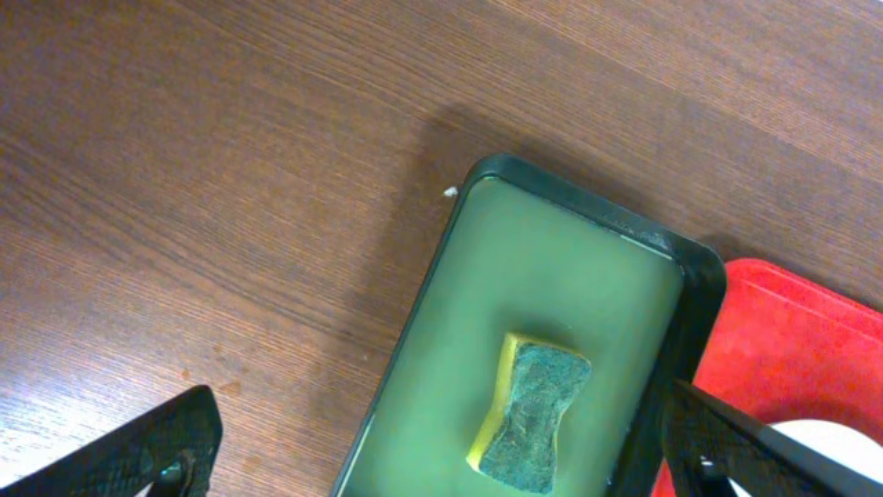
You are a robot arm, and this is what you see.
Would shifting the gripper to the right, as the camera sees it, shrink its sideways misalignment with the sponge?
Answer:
Yes.
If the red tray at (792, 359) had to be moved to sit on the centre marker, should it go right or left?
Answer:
Left.
